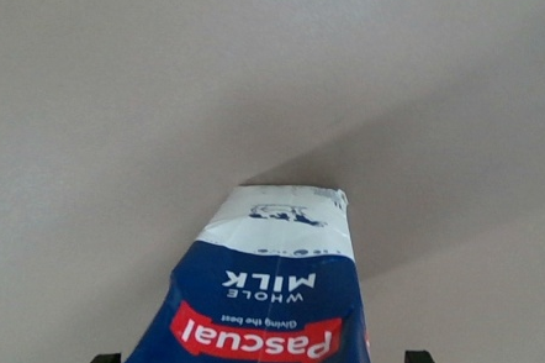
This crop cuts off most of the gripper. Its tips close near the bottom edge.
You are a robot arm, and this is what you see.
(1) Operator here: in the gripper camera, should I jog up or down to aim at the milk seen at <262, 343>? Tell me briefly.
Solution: Needs to go up.
